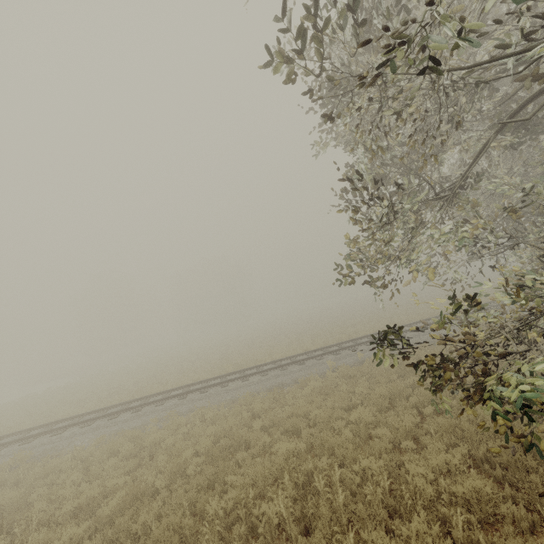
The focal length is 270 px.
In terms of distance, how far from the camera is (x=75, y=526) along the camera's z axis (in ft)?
21.0

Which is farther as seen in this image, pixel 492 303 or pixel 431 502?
pixel 492 303

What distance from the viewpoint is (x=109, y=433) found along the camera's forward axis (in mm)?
11633

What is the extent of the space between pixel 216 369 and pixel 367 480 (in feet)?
55.5

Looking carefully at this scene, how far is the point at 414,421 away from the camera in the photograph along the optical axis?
24.4ft

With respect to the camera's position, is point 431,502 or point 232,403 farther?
point 232,403

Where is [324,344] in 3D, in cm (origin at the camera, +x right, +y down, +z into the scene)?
(398, 553, 2070)

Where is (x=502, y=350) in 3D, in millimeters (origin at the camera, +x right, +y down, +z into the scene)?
(3702, 1261, 4363)

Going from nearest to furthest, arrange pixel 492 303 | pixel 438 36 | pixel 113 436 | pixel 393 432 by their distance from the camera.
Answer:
pixel 438 36
pixel 393 432
pixel 113 436
pixel 492 303

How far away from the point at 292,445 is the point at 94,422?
36.3 feet

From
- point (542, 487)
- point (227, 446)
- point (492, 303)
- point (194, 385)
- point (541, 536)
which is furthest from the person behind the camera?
point (492, 303)

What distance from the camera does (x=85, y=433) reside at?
12227 mm

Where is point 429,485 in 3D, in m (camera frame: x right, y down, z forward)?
(2.85, 3.86, 4.91)

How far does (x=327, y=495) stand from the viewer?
5.19 meters

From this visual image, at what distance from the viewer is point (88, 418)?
1313 cm

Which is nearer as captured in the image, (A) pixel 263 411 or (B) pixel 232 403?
(A) pixel 263 411

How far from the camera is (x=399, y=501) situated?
5.34 meters

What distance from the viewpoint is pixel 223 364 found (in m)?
22.2

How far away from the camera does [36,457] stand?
11.0 m
